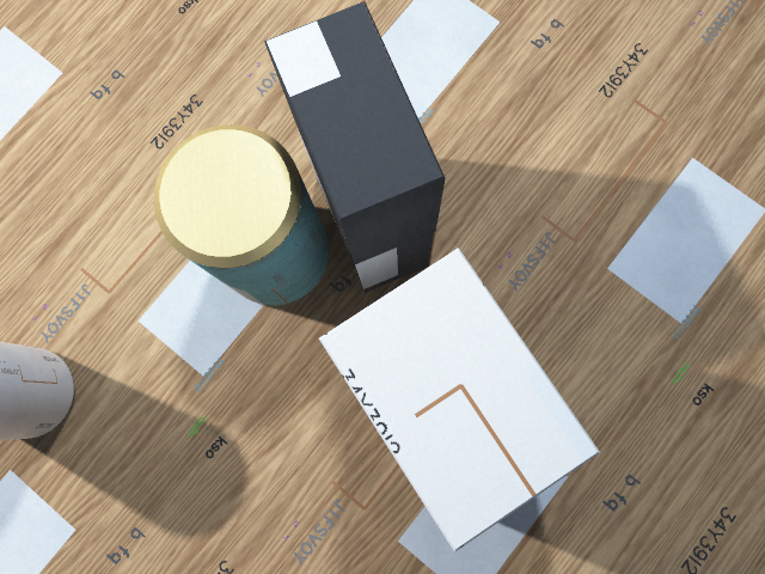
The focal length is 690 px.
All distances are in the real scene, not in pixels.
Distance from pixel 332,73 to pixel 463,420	14 cm
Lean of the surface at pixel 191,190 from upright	90 degrees
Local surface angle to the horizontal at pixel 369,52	0 degrees
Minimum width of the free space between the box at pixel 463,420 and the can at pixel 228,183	5 cm
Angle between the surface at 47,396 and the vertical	0 degrees
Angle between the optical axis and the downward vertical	10 degrees
